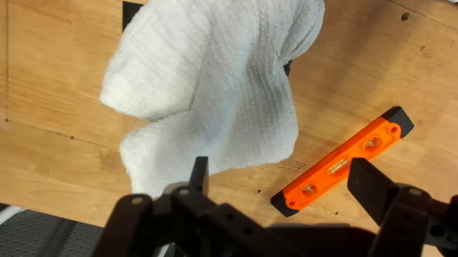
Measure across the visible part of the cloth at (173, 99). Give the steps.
Physical size ≈ 14.3 cm
Endpoints: (100, 99), (292, 99)
Apparent size = 292 − 100 = 192 px
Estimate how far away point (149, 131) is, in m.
0.19
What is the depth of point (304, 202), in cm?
40.5
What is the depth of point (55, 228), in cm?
86.5
